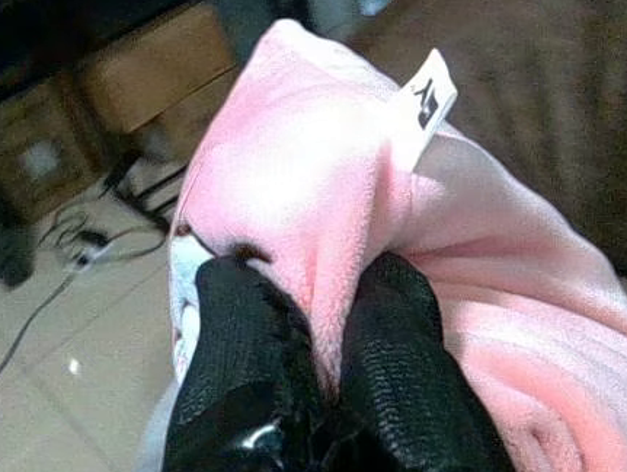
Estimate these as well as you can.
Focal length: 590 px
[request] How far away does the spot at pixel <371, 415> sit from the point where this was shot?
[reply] It's roughly 6.3 cm from the lens.
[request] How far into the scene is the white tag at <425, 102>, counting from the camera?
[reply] Its depth is about 10.0 cm.
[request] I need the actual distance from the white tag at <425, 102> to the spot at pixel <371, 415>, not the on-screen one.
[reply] Around 5.7 cm.
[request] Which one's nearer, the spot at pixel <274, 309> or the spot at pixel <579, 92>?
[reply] The spot at pixel <274, 309>, it seems.
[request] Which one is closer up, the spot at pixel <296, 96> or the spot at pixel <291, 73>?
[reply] Should be the spot at pixel <296, 96>.
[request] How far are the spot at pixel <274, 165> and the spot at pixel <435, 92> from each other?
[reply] Estimated: 3.3 cm.
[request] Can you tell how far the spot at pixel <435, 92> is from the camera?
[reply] Its depth is about 10.2 cm.
